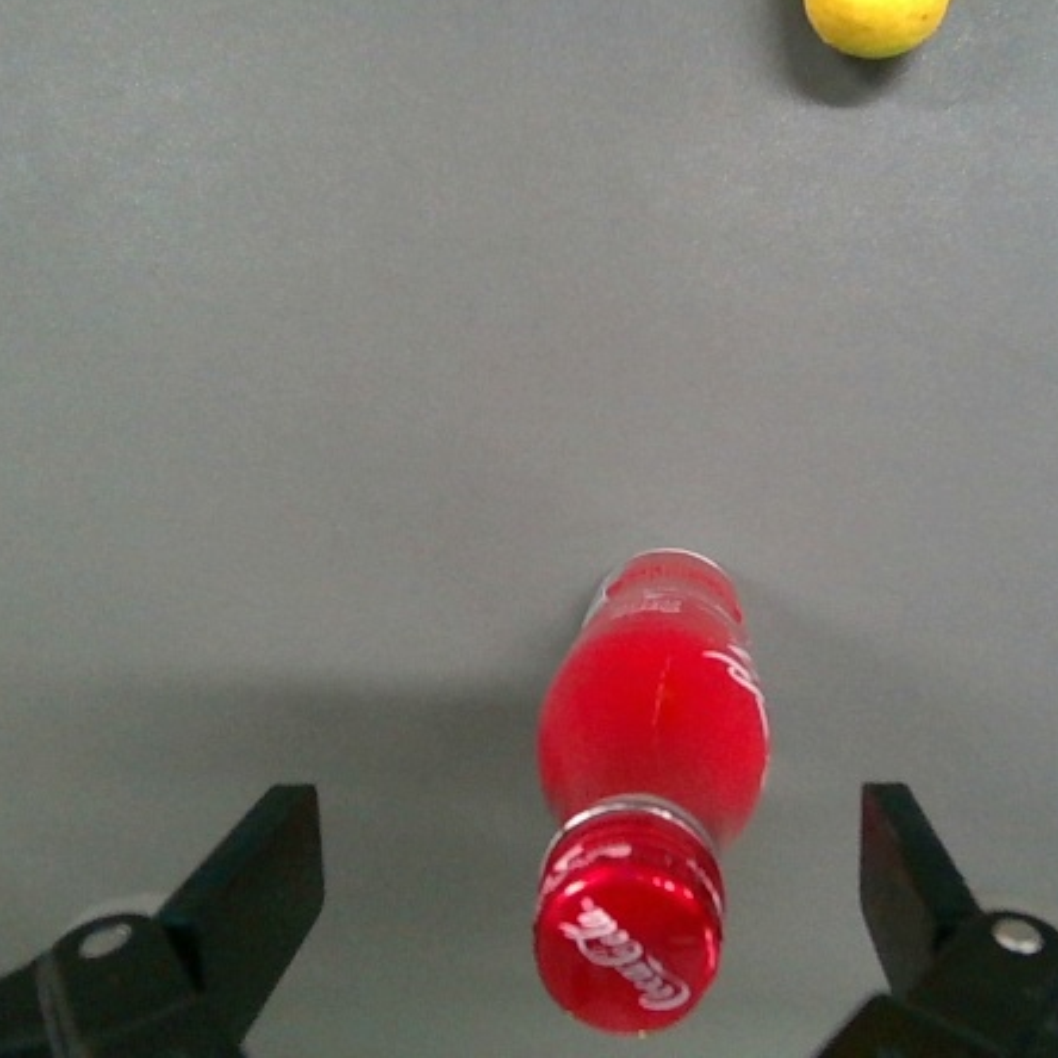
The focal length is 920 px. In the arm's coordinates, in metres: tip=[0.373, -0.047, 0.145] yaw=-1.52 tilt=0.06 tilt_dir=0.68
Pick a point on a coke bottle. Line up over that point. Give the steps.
Coke bottle: at (651, 806)
Spot straight below the gripper: (580, 802)
Gap right in the picture ≈ 0.012 m
Gap up in the picture ≈ 0.004 m
Picture right, in the arm's axes = (cos(yaw), sin(yaw)) = (cos(-1.52), sin(-1.52)) = (0.051, -0.999)
Picture up, in the arm's axes = (-sin(yaw), cos(yaw)) = (0.999, 0.051)
Move = gap right × picture right + gap up × picture up = 0.012 × (0.051, -0.999) + 0.004 × (0.999, 0.051) = (0.005, -0.012) m
Target = tip + move = (0.373, -0.047) + (0.005, -0.012) = (0.378, -0.059) m
Distance to move = √(0.005² + (-0.012)²) = 0.013 m
Lined up to begin with (within 0.02 m)? 0.013 < 0.02, so yes
